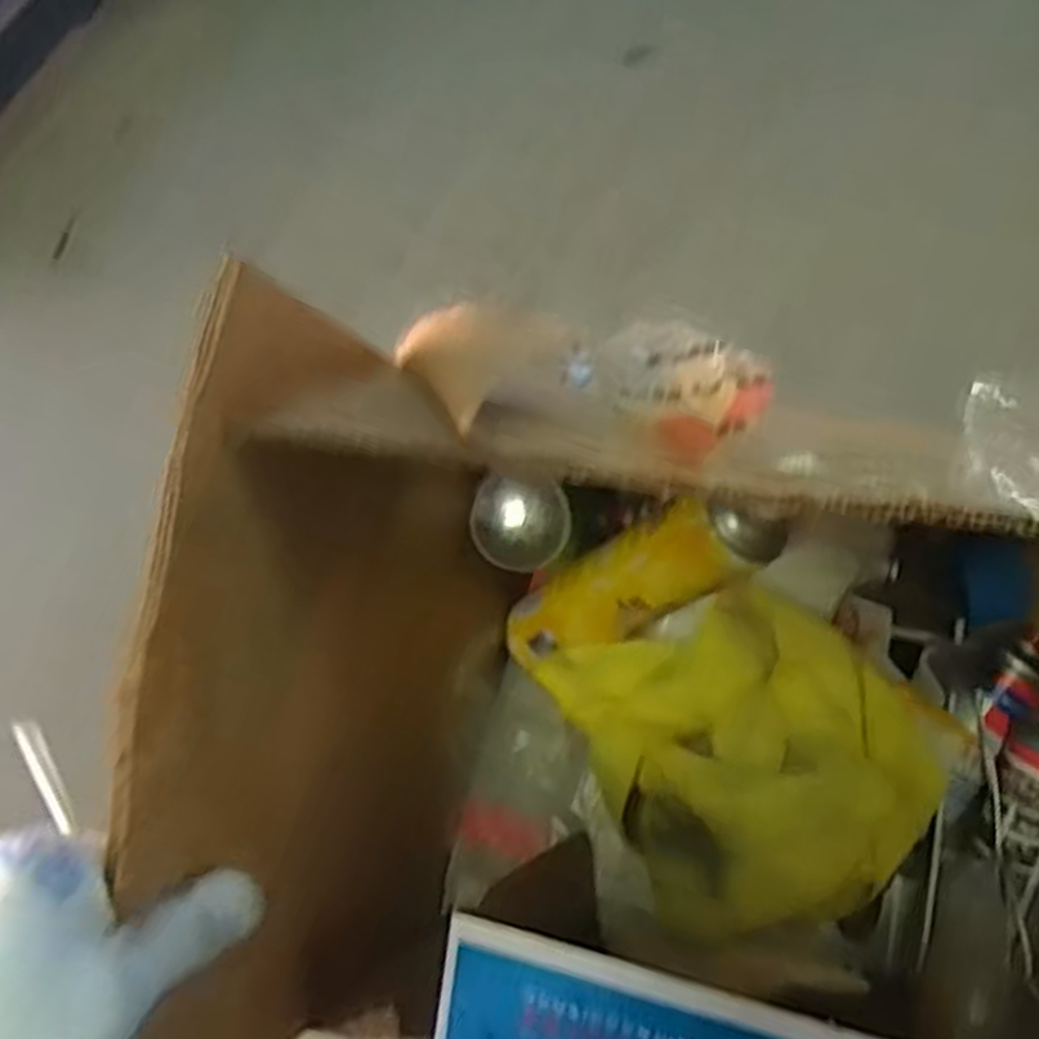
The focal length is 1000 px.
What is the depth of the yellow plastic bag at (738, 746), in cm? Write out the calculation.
Opposite edges: (547, 582), (879, 893)
Actual size ≈ 27.7 cm
Apparent size = √((879 − 547)² + (893 − 582)²) = 455 px
Depth = focal length × actual size ÷ apparent size = 1000 × 27.7 ÷ 455 = 60.9 cm
